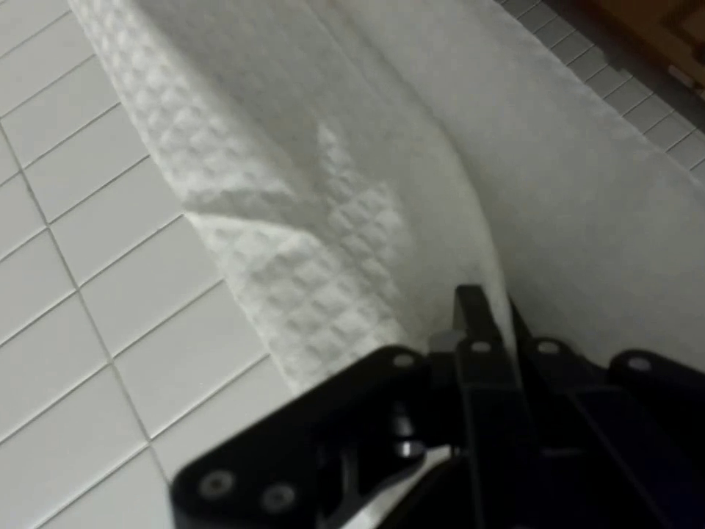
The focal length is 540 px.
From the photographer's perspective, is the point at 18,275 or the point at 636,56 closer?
the point at 18,275

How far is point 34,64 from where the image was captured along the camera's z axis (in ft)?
1.896

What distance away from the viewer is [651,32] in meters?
1.324

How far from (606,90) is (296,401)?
1.599 meters

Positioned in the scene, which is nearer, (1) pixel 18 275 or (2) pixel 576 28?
(1) pixel 18 275

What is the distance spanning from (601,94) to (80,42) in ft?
4.333

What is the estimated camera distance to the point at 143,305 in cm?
45.8

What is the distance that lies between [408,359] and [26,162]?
1.787 ft

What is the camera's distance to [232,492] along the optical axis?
0.083 m

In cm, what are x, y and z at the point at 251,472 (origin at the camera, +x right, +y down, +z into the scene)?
(-1.6, 3.3, 8.7)

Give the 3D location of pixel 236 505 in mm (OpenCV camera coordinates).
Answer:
(-17, 36, 81)

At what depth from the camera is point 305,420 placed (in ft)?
0.323

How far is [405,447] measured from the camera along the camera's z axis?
121 mm

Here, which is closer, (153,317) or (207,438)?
(207,438)

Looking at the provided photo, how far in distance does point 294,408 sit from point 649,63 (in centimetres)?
158.8

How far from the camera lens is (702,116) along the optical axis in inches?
51.72

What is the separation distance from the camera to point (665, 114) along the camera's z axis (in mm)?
1382
